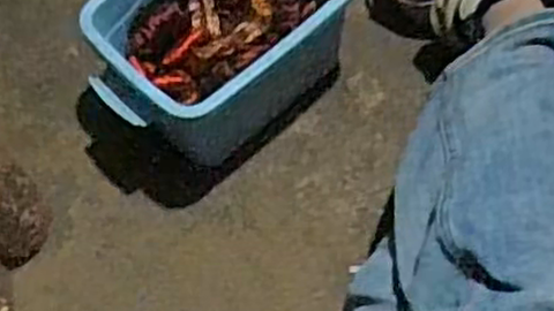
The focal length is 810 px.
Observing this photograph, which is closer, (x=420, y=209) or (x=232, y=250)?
(x=420, y=209)

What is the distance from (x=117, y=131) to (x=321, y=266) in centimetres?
28.2

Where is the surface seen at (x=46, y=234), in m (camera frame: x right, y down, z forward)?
(-0.255, 0.088, 0.888)

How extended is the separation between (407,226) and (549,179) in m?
0.120

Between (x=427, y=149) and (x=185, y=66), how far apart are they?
271 millimetres

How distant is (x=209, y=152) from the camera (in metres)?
0.913

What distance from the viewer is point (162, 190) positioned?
2.997 ft

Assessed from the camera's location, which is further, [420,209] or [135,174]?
[135,174]

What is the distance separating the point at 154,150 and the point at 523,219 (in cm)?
44.2

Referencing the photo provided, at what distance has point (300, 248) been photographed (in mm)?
877

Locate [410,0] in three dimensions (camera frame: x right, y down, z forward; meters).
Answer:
(0.149, -0.174, 0.938)

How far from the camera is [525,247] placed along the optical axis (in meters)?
0.603

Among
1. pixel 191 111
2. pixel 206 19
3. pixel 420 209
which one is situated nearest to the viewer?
pixel 420 209

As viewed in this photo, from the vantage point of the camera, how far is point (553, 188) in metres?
0.652

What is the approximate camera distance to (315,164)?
3.028 ft

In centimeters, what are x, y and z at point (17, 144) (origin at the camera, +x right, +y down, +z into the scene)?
(-30.1, -1.3, 93.3)

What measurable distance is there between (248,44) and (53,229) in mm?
299

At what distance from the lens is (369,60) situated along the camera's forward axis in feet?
3.170

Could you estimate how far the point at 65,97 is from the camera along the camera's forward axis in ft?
3.178

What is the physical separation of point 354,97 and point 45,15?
1.331ft

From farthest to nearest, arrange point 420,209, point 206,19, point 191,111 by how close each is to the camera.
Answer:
point 206,19, point 191,111, point 420,209

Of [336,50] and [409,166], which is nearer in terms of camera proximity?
[409,166]

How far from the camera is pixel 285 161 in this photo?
928 mm
